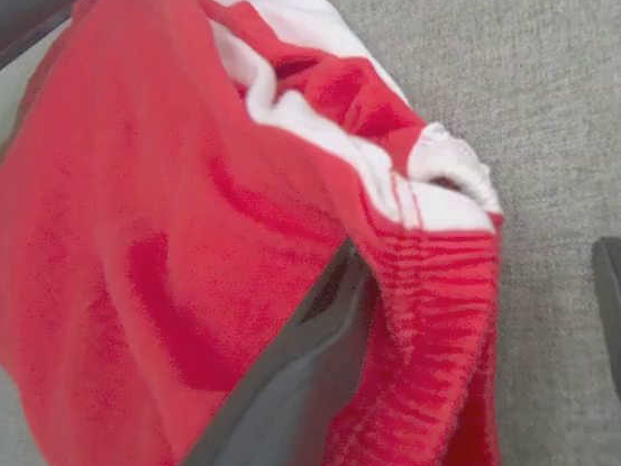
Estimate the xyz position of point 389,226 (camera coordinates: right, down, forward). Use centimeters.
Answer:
(1.3, -0.1, 9.3)

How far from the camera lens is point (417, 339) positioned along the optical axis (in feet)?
0.298

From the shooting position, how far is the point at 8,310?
23.6cm

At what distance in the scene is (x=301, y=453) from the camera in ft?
0.248

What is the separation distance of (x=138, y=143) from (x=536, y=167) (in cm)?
14.3

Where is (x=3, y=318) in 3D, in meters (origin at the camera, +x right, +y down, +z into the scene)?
(-0.109, 0.031, 0.240)

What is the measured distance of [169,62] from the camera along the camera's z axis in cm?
19.8

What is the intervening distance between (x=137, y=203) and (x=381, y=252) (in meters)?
0.116

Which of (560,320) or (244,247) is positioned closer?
(560,320)

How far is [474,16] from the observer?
12.8cm

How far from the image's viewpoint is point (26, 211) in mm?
251

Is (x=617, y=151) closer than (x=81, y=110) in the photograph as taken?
Yes

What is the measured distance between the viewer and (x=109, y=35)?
0.262m

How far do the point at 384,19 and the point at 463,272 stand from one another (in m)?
0.091

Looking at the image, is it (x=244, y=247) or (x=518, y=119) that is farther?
(x=244, y=247)

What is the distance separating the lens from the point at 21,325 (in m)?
0.223

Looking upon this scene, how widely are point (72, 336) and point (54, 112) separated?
0.117 m

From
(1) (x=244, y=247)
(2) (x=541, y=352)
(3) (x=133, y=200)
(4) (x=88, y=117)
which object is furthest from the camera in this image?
(4) (x=88, y=117)

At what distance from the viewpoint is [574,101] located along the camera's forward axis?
0.102 m

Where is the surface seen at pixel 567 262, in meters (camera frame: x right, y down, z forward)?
(0.048, 0.006, 0.097)

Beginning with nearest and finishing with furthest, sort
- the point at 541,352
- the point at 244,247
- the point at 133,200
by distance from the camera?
the point at 541,352 → the point at 244,247 → the point at 133,200

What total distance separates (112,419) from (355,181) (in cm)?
11.8
